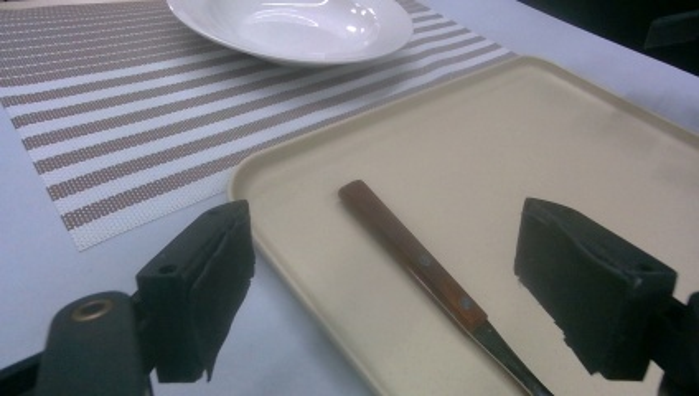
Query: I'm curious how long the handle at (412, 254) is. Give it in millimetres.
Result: About 101 millimetres, I think.
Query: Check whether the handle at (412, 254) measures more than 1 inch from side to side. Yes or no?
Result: no
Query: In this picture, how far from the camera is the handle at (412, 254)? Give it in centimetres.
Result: 18.5 centimetres or so.
